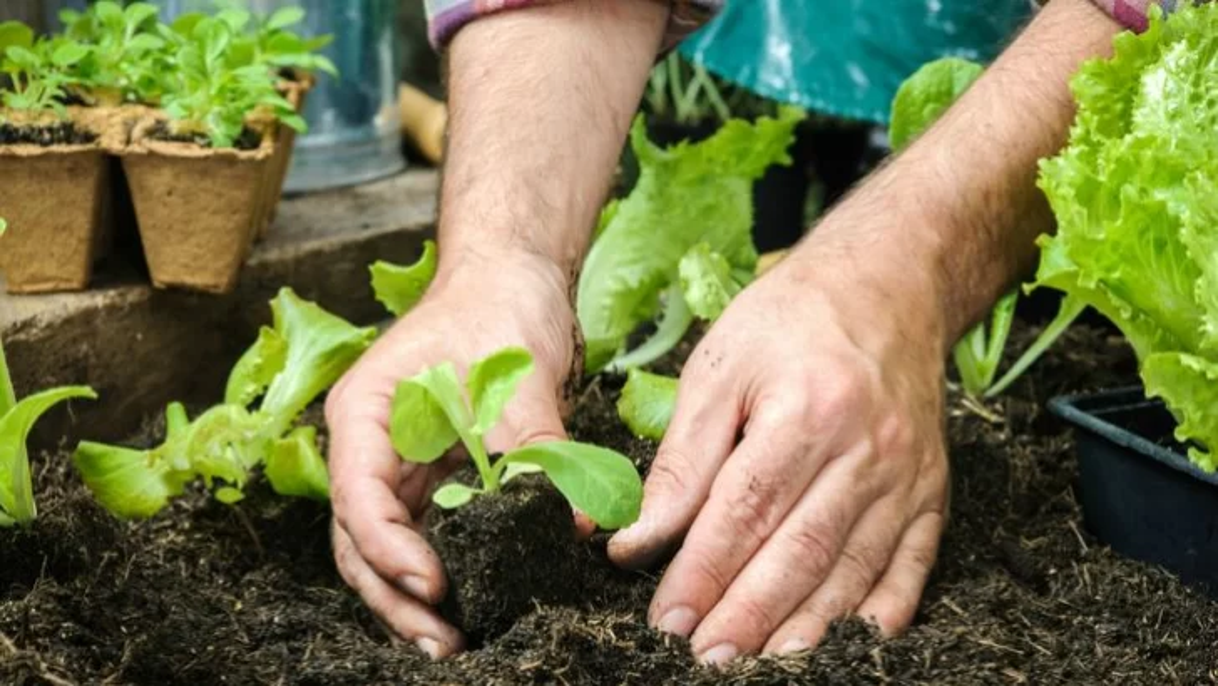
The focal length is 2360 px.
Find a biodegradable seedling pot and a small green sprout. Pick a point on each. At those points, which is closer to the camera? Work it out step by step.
Biodegradable seedling pot: pixel (194, 206), depth ~ 110.2 cm
Small green sprout: pixel (477, 415), depth ~ 83.5 cm
Depths: 83.5 < 110.2
Answer: small green sprout
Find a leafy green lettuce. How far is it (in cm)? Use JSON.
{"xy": [238, 422], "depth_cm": 96.1}
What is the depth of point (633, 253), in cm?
112.1
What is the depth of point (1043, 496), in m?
1.01
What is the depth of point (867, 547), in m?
0.87
